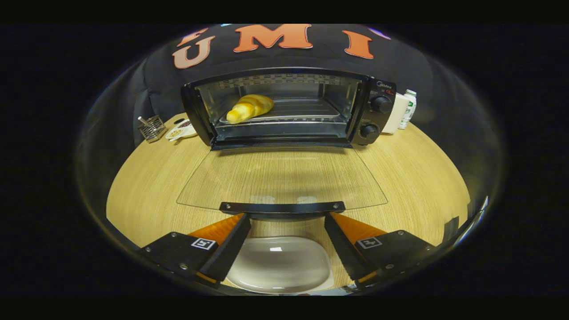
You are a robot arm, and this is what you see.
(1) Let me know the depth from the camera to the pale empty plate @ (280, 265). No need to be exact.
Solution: Along the camera's viewing axis, the pale empty plate @ (280, 265) is 13 cm out.
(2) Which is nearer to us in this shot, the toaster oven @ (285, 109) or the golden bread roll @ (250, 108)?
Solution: Comparing how far the toaster oven @ (285, 109) and the golden bread roll @ (250, 108) are from the camera, the nearer is the golden bread roll.
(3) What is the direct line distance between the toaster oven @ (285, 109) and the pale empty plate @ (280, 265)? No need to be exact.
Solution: A string stretched from the toaster oven @ (285, 109) to the pale empty plate @ (280, 265) would measure 35 cm.
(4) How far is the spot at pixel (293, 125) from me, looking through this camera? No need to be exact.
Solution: Along the camera's viewing axis, the spot at pixel (293, 125) is 30 cm out.
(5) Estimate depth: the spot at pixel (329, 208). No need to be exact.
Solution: Along the camera's viewing axis, the spot at pixel (329, 208) is 16 cm out.
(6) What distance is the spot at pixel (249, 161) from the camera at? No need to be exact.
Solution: The estimated depth of the spot at pixel (249, 161) from the camera is 28 cm.
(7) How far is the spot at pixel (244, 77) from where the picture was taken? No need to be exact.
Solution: The spot at pixel (244, 77) lies at roughly 18 cm from the camera.
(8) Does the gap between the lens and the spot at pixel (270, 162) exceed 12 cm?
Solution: yes
